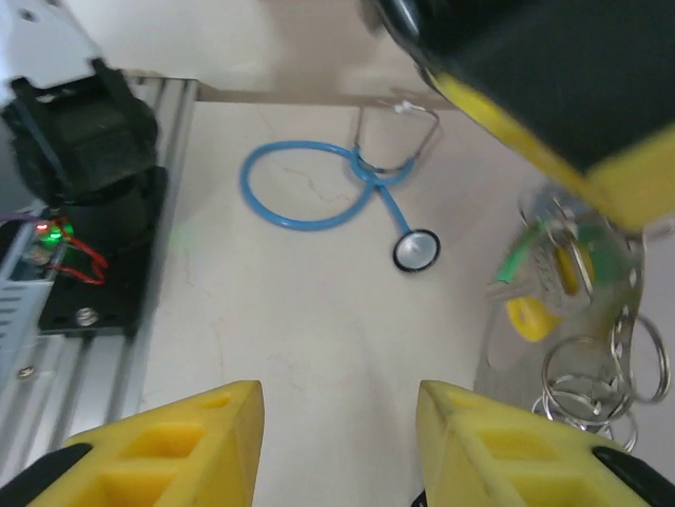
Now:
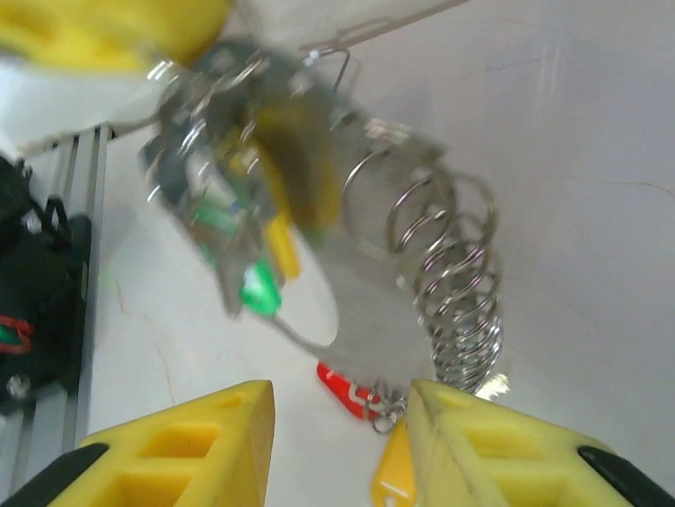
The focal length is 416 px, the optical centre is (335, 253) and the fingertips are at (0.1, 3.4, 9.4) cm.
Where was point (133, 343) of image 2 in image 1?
[193, 313]
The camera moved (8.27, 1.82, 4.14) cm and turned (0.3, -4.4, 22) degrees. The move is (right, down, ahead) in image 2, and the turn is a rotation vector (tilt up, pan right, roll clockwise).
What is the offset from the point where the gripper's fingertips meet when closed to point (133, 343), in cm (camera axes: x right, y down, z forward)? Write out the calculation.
Match in image 1: (193, 313)
Lens distortion: small
Corrected for the turn = (193, 313) rotated by (-0.3, 4.4, -22) degrees = (259, 356)
Shift in x = 259 - 133 = 126 px
Pixels from centre = 259 - 335 = -76 px
Depth = (focal length * move right - pixels from centre * move ahead) / shift = (416 * 8.27 - (-76) * 4.14) / 126 = (3440.32 - (-314.64)) / 126 = 3754.96 / 126 = 29.8 cm
Right of the camera = (x - centre x) * depth / focal length = (133 - 335) * 29.8 / 416 = -14.5 cm
Down from the camera = (y - centre y) * depth / focal length = (343 - 253) * 29.8 / 416 = 6.4 cm
From the fingertips = (right, down, depth) - fingertips = (-14.5, 6.4, 29.8) - (0.1, 3.4, 9.4) = (-14.6, 3.0, 20.4) cm
Would the fingertips close on that exact spot? no
